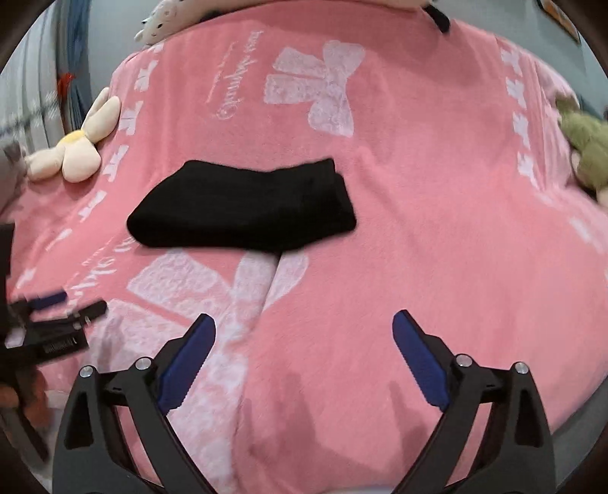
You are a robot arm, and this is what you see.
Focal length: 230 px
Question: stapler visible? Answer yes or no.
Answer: no

